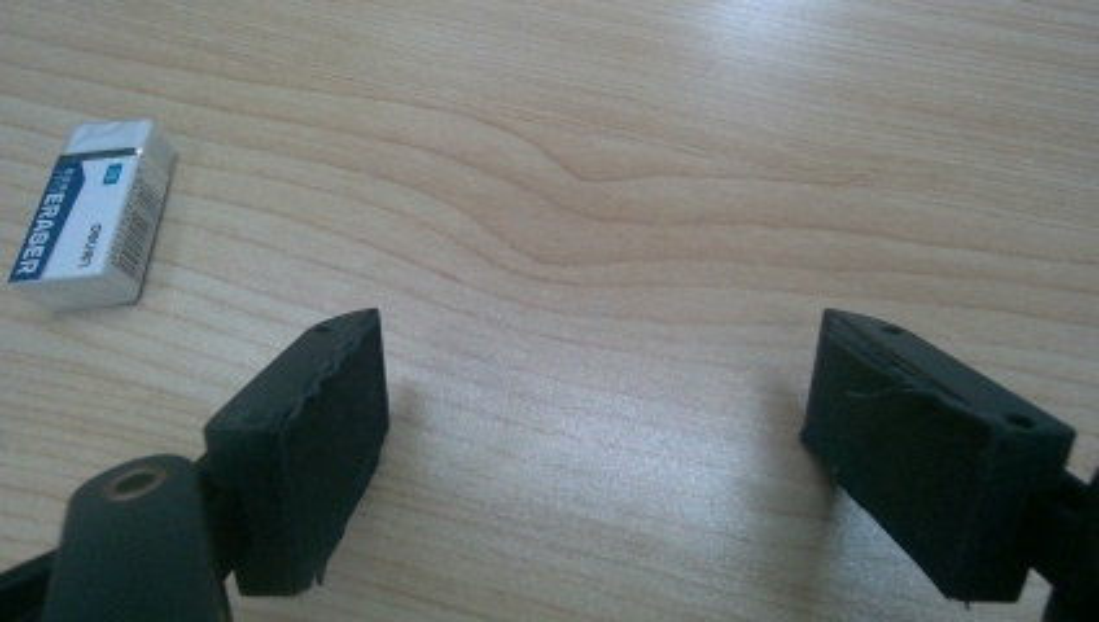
If you measured the eraser with a tape, what would you get along its longest side in centimeters? 4.5 cm
Find the distance between the eraser and the camera. [centimeters] 11.3 cm
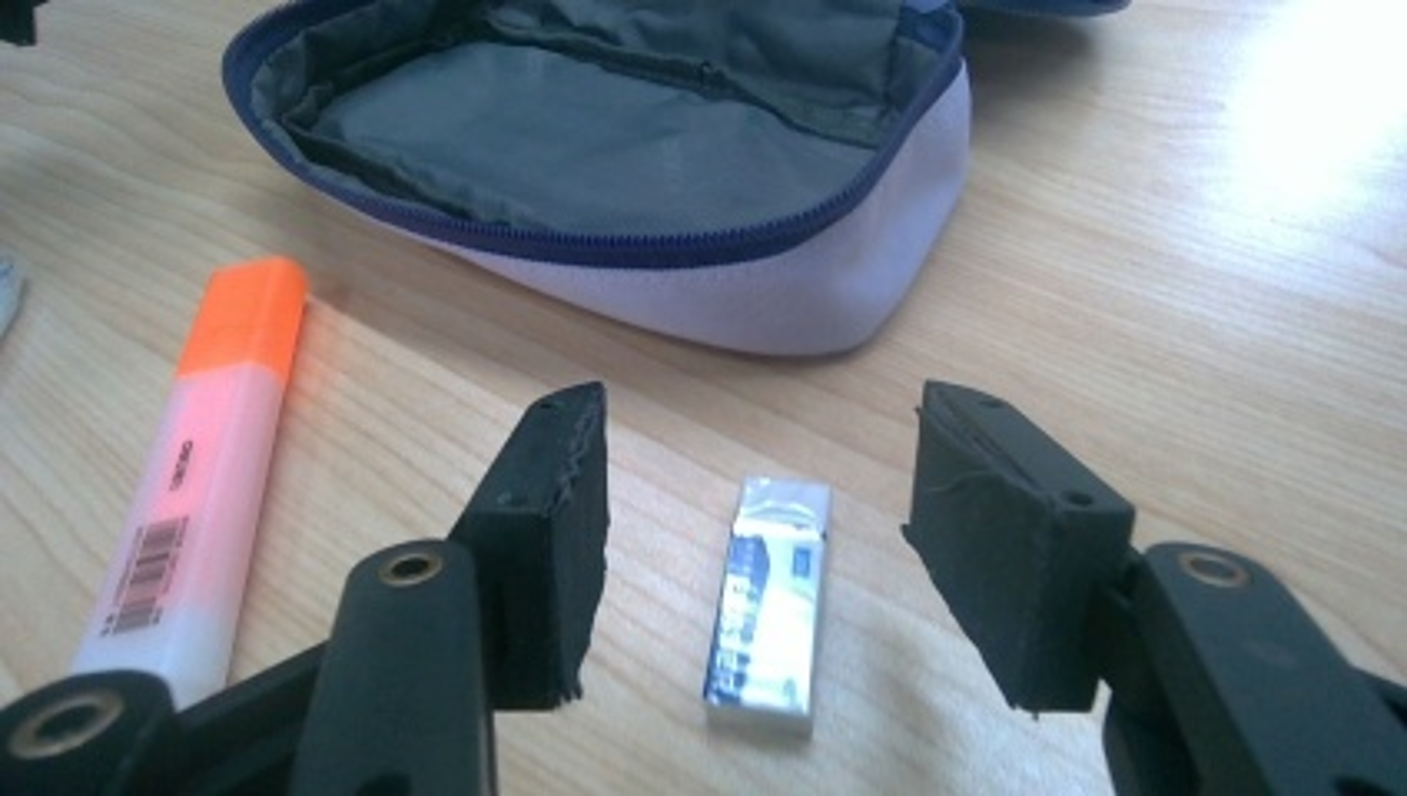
If you measured the small wrapped eraser with a tape, what would you get along its longest side in centimeters? 4.3 cm
Find the distance between the small wrapped eraser and the camera. [centimeters] 12.4 cm
